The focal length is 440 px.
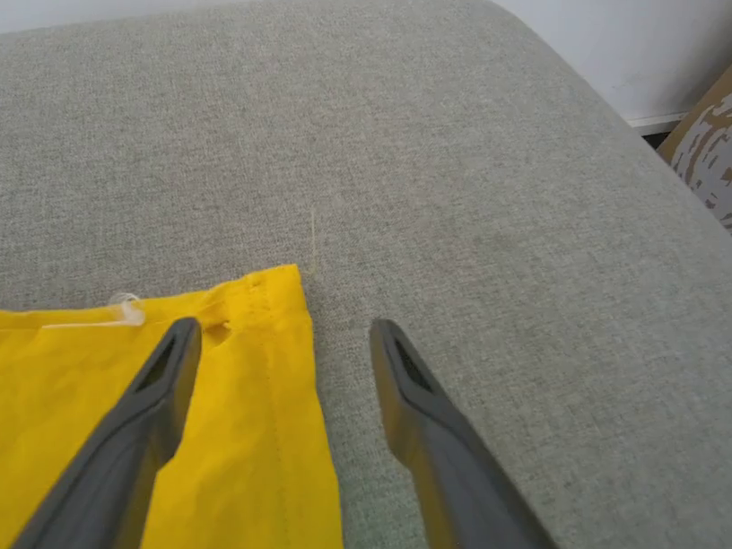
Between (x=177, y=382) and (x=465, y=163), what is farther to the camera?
(x=465, y=163)

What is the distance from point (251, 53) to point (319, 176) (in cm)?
10.8

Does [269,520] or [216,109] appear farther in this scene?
[216,109]

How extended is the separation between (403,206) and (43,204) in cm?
14.8

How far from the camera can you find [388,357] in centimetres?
9.5

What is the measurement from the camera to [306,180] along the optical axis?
190 mm

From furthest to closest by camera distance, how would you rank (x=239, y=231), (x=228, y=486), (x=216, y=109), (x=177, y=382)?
1. (x=216, y=109)
2. (x=239, y=231)
3. (x=228, y=486)
4. (x=177, y=382)

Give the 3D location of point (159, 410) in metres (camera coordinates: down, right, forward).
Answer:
(0.024, -0.037, 0.074)

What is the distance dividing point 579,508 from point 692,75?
0.761m

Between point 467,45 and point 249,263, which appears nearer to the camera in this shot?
point 249,263

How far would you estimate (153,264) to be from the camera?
15.2 centimetres

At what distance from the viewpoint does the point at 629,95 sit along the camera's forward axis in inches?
27.04

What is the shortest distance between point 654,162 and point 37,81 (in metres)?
0.333

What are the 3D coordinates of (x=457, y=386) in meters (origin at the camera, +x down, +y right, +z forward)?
(0.037, 0.030, 0.154)

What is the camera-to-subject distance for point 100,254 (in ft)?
0.493

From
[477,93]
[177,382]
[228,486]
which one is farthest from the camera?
[477,93]

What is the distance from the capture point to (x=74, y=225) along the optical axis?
155 mm

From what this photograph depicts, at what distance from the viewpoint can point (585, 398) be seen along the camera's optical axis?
0.538 feet

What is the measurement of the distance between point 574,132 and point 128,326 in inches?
9.45

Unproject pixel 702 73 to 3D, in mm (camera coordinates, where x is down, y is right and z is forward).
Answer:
(-286, 473, 695)

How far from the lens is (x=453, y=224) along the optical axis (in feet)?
0.634

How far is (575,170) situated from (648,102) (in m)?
0.603

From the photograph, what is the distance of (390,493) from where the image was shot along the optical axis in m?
0.132
